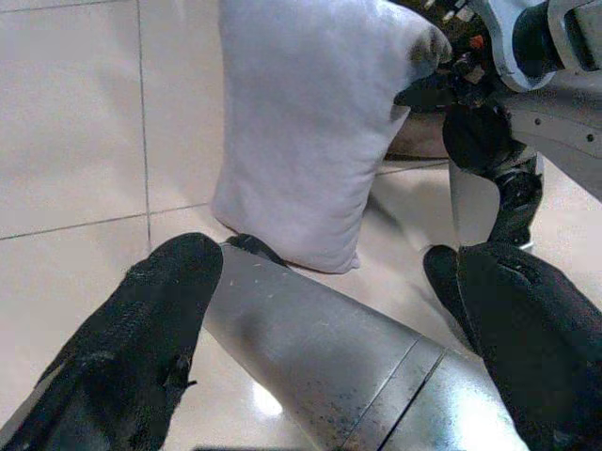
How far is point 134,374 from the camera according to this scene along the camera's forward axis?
2.46 inches

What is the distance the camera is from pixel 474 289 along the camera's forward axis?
0.093 metres

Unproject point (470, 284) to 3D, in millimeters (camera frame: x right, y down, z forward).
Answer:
(41, 14, 94)

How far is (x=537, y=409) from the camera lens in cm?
7.1

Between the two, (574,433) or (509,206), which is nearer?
(574,433)

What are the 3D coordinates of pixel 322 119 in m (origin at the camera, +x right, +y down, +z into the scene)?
(0.016, -0.121, 0.422)

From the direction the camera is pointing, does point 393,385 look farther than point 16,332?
No

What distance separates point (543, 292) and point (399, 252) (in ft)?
1.983

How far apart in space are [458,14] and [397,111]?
0.125 metres

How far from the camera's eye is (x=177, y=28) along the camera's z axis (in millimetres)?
810

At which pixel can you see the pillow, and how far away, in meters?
[309,131], 0.435 meters

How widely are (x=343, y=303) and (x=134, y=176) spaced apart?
60.0cm

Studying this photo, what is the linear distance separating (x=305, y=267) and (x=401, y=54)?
14.39 inches

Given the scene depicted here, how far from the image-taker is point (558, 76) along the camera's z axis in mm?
303

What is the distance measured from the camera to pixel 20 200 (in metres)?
0.647

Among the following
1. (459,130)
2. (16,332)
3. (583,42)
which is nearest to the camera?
(583,42)

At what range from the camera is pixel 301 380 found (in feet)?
0.559

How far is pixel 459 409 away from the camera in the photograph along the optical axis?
143 millimetres
